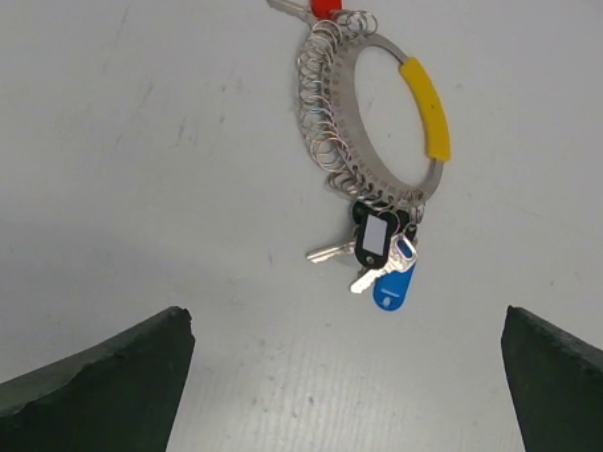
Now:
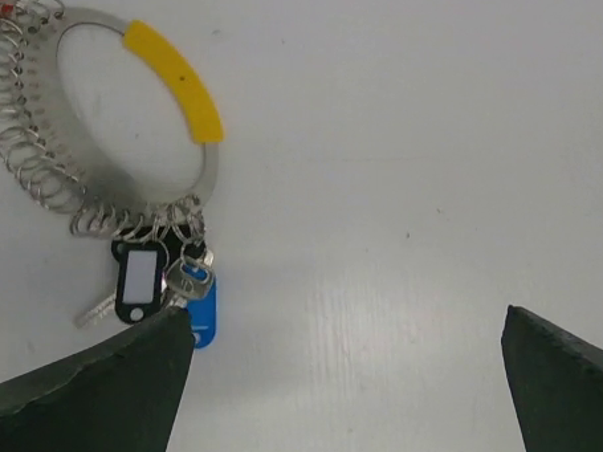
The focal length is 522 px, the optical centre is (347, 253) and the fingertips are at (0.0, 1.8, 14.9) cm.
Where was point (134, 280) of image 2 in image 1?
[371, 235]
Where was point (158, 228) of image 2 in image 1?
[390, 206]
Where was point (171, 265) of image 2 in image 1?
[393, 236]
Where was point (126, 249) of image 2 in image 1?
[365, 212]
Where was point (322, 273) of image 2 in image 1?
[488, 287]
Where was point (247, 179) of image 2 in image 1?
[455, 196]
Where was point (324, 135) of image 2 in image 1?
[513, 185]
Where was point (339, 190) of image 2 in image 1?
[514, 229]
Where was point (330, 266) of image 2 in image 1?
[494, 284]
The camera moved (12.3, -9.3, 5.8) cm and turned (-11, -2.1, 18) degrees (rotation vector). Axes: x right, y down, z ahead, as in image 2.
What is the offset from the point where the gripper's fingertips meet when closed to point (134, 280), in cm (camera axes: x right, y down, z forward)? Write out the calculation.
Same point in image 1: (371, 235)
Lens distortion: small
With the camera's turn undone = (371, 235) rotated by (11, 2.1, -18) degrees = (368, 124)
Disparity in x = 368 - 134 = 234 px
Pixels from centre = 368 - 347 = 21 px
Depth = (focal length · move right - pixels from centre · move ahead) / disparity = (522 · 12.3 - 21 · 5.8) / 234 = (6420.6 - 121.8) / 234 = 6298.8 / 234 = 26.9 cm
Right of the camera = (x - centre x) · depth / focal length = (134 - 347) · 26.9 / 522 = -11.0 cm
Down from the camera = (y - centre y) · depth / focal length = (280 - 253) · 26.9 / 522 = 1.4 cm
Offset = (right, down, depth) - fingertips = (-11.0, 1.4, 26.9) - (0.0, 1.8, 14.9) = (-11.0, -0.4, 12.0) cm
Would the fingertips close on that exact spot? no
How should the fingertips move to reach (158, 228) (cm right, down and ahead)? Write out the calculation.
Same point in image 1: (390, 206)
Lens distortion: small
With the camera's turn undone = (390, 206) rotated by (11, 2.1, -18) degrees = (378, 88)
Disparity in x = 378 - 158 = 220 px
Pixels from centre = 378 - 347 = 31 px
Depth = (focal length · move right - pixels from centre · move ahead) / disparity = (522 · 12.3 - 31 · 5.8) / 220 = (6420.6 - 179.8) / 220 = 6240.8 / 220 = 28.4 cm
Right of the camera = (x - centre x) · depth / focal length = (158 - 347) · 28.4 / 522 = -10.3 cm
Down from the camera = (y - centre y) · depth / focal length = (228 - 253) · 28.4 / 522 = -1.4 cm
Offset = (right, down, depth) - fingertips = (-10.3, -1.4, 28.4) - (0.0, 1.8, 14.9) = (-10.3, -3.2, 13.5) cm
Would the fingertips close on that exact spot? no
